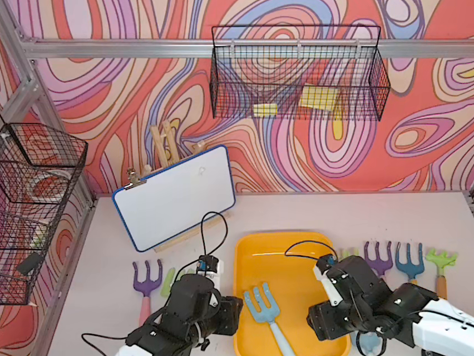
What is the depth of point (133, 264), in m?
1.05
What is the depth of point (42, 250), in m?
0.76
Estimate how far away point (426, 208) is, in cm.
121.2
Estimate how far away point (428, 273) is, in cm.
105.1
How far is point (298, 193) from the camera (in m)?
1.26
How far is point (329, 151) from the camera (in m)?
1.16
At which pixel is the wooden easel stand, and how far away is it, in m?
(164, 149), 0.928 m
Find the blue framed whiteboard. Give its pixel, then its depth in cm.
(148, 208), 92.8 cm
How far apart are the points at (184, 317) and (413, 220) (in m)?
0.80
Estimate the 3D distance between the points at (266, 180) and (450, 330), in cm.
79.5
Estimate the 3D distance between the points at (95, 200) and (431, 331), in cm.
105.6
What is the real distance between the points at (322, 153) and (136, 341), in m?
0.77
